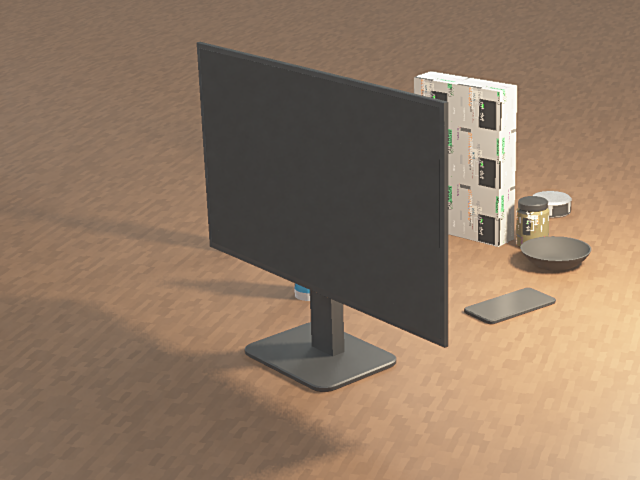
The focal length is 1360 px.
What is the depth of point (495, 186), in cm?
265.6
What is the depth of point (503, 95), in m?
2.60
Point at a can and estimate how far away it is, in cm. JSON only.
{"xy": [557, 203], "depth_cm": 283.0}
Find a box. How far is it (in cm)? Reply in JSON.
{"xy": [478, 154], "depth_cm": 266.2}
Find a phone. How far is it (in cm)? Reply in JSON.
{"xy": [509, 305], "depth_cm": 239.5}
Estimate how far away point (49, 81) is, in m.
4.18
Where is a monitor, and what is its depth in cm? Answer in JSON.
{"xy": [328, 204], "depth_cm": 210.9}
